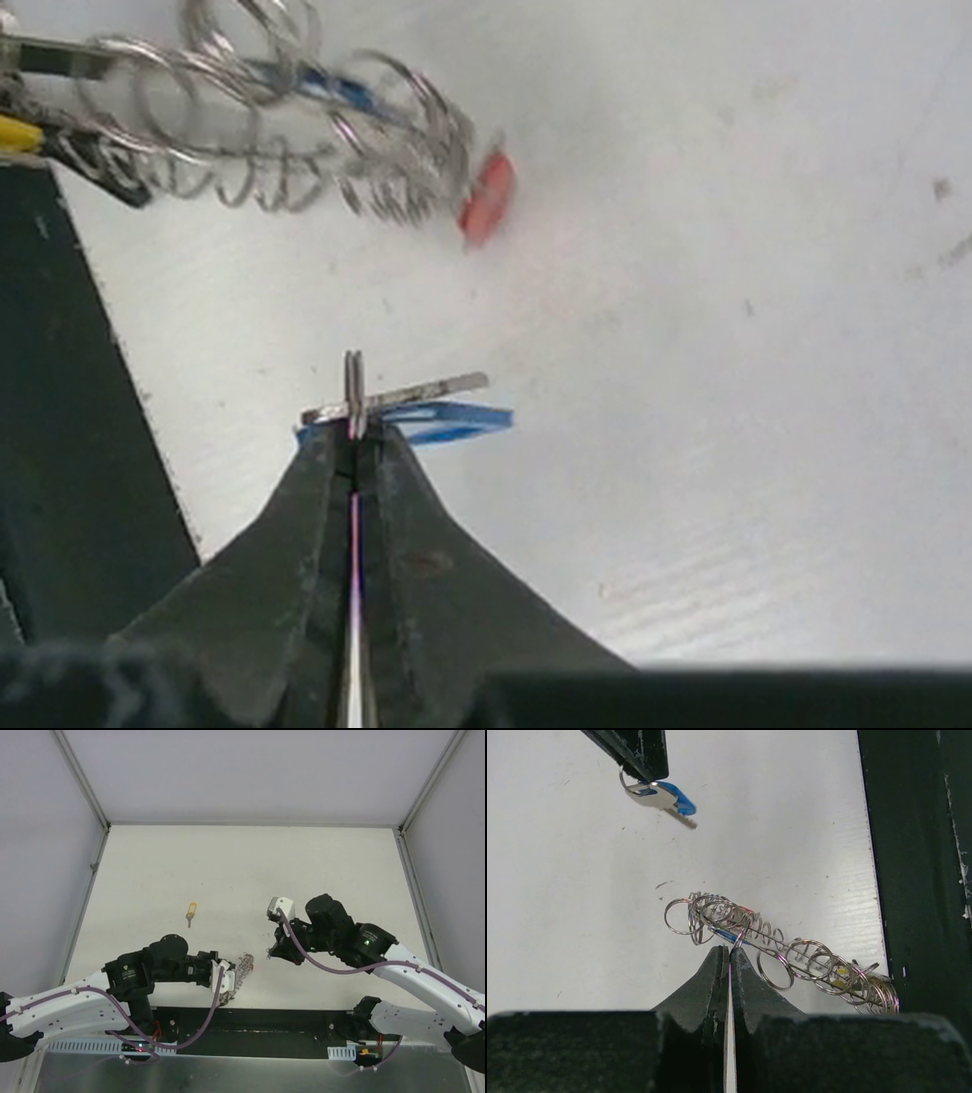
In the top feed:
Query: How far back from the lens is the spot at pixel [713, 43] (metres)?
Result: about 0.329 meters
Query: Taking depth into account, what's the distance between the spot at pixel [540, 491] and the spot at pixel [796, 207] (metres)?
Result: about 0.106 meters
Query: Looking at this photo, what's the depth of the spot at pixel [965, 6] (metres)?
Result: about 0.324 meters
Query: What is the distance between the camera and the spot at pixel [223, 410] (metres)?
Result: about 0.338 meters
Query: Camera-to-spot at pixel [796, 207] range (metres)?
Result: about 0.326 meters
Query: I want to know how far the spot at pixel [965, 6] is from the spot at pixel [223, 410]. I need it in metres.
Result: about 0.236 meters
